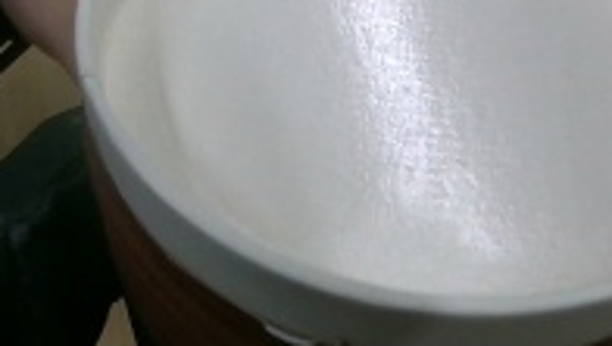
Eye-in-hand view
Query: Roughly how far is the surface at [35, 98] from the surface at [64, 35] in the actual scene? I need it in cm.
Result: About 21.2 cm
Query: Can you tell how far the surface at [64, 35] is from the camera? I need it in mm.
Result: About 351 mm
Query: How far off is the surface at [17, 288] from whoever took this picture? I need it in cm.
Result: About 6.9 cm
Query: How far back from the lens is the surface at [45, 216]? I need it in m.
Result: About 0.072 m
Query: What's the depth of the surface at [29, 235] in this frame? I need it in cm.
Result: About 7.0 cm
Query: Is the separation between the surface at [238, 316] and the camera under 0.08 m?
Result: Yes
